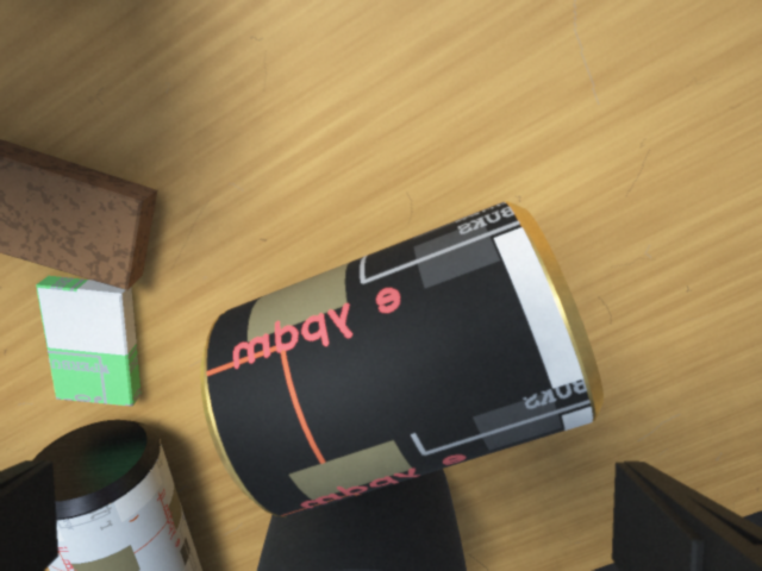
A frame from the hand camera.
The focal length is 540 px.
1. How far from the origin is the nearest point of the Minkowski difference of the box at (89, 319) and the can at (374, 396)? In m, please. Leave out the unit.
0.044
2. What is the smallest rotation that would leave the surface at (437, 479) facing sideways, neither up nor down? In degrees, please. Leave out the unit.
5
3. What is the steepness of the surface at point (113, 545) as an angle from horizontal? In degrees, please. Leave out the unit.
31
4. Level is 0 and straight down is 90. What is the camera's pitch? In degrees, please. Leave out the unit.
64
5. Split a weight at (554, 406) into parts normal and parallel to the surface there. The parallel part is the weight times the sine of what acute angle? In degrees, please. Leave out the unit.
11
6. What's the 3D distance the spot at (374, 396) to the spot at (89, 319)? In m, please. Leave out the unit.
0.126
